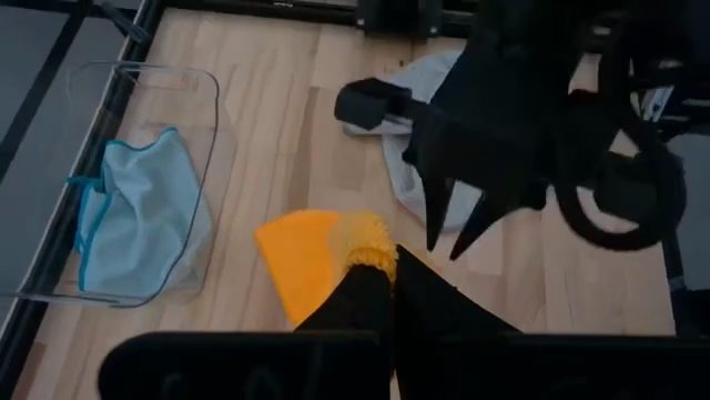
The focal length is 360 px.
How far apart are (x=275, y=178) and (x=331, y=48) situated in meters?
0.225

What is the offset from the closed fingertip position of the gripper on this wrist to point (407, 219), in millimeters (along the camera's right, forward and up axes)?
(53, 343, -1)

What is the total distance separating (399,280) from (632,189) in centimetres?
14.9

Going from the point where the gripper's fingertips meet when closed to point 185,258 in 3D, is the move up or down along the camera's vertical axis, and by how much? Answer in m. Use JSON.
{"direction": "down", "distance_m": 0.042}

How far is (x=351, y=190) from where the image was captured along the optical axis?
466mm

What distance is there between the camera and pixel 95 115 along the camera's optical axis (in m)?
0.470

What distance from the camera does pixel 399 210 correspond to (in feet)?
1.499

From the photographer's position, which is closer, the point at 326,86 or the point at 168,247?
the point at 168,247

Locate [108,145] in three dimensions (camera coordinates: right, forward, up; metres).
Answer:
(-0.306, 0.436, 0.072)

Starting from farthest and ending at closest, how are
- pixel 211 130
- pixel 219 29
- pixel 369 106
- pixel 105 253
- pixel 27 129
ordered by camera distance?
pixel 27 129, pixel 219 29, pixel 211 130, pixel 105 253, pixel 369 106

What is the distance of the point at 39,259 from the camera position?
0.407 meters

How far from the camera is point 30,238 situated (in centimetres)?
41.8

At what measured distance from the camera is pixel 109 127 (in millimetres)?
478

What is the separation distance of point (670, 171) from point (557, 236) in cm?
31.1

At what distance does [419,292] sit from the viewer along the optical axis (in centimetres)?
7.4

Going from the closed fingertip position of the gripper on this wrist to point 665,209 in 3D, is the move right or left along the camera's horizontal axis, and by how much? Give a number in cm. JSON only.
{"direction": "right", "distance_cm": 13.2}

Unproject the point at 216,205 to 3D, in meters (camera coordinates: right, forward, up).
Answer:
(-0.179, 0.456, -0.002)

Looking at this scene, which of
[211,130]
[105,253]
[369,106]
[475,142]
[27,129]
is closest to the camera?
[475,142]

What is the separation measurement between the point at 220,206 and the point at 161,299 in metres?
0.127

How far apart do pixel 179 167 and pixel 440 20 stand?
0.426 meters

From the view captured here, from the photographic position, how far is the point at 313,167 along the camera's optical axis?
47.6cm

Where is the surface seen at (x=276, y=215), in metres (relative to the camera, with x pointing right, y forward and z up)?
(-0.101, 0.453, -0.014)

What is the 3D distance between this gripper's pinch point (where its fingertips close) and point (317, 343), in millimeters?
76

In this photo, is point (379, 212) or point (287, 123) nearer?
point (379, 212)

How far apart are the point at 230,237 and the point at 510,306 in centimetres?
34.7

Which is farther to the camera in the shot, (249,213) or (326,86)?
(326,86)

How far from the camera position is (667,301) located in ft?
1.392
